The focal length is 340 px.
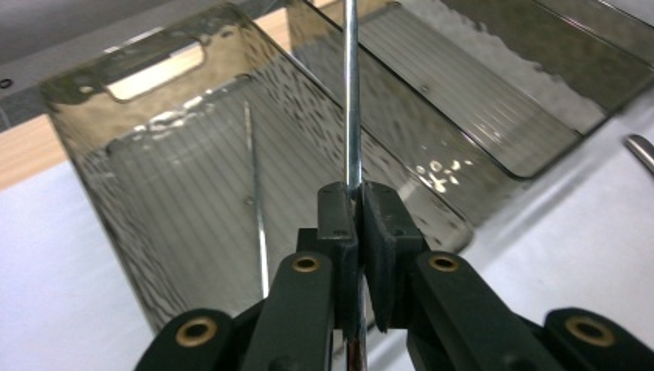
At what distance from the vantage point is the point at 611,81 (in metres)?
0.255

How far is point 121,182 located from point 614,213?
39.5 centimetres

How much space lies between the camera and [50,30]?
134.1 cm

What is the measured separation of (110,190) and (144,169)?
0.053 m

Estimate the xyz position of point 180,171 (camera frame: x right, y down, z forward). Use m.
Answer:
(-0.122, -0.012, 0.281)

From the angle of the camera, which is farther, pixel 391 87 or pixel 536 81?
pixel 536 81

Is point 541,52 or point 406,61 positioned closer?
point 541,52

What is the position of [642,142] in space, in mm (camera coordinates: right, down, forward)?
(272, -37, 288)

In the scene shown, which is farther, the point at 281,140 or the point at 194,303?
the point at 281,140

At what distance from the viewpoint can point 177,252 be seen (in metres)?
0.246

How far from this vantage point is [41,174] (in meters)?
0.282

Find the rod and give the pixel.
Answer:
[352,109]

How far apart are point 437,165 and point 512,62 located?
157 millimetres

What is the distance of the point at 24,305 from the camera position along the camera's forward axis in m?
0.229

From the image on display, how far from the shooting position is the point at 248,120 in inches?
12.02

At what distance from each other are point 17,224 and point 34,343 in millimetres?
98

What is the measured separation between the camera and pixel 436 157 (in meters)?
0.240

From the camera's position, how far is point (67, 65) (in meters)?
1.317
